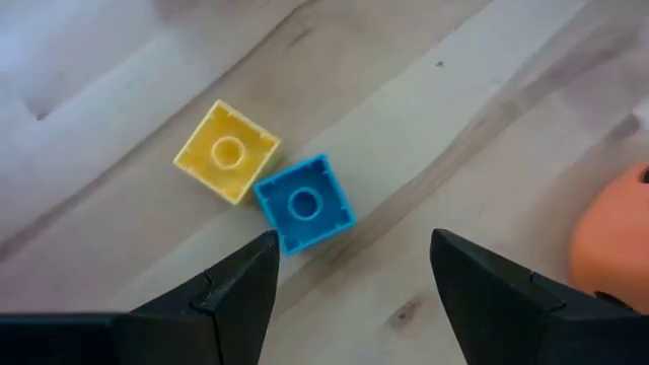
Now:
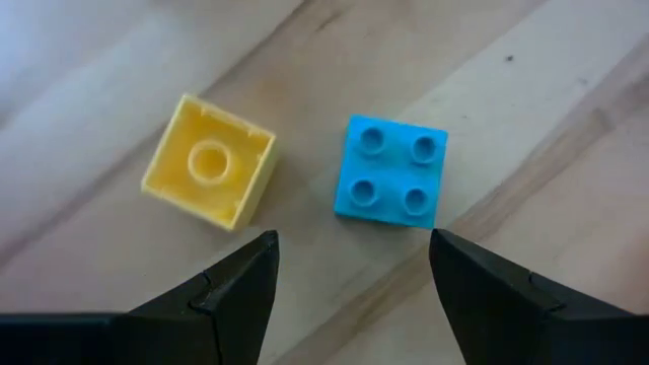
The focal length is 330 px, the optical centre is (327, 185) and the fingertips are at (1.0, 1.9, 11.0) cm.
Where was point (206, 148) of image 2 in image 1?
[227, 142]
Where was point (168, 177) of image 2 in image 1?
[195, 159]
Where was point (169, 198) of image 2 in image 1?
[194, 175]
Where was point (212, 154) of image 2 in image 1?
[230, 147]
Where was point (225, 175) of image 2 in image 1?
[238, 164]
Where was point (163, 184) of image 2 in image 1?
[191, 164]
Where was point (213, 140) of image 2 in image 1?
[233, 137]
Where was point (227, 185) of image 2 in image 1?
[238, 170]
